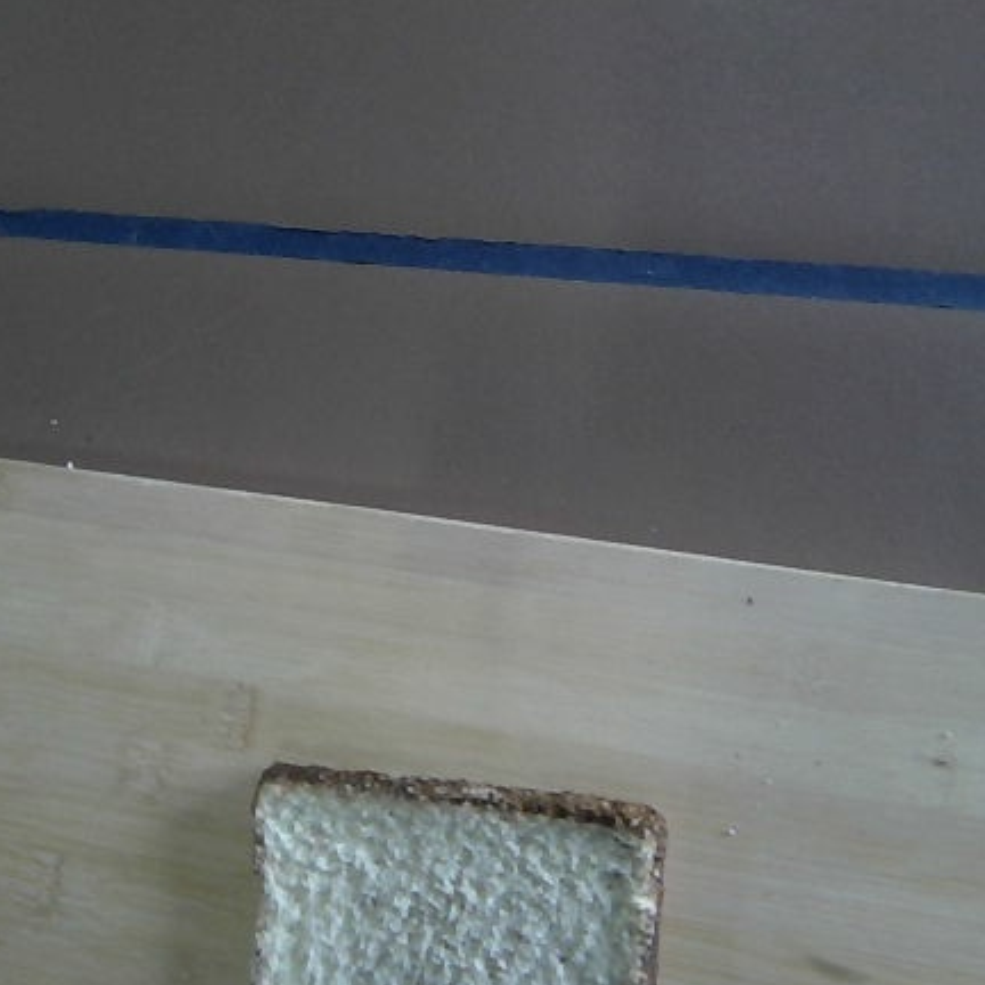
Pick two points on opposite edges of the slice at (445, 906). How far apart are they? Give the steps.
Real size: about 10.7 cm
Endpoints: (262, 901), (656, 913)
Apparent size = sqrt((656 - 262)^2 + (913 - 901)^2) = 394 px
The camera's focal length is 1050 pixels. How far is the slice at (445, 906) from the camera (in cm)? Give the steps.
Distance from the camera = focal length * real size / apparent size = 1050 * 10.7 / 394 = 28.5 cm
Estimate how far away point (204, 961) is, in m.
0.302
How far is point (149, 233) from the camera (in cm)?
34.4
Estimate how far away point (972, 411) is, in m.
0.294
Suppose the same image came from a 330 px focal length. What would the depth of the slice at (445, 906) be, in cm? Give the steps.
Distance from the camera = focal length * real size / apparent size = 330 * 10.7 / 394 = 9.0 cm
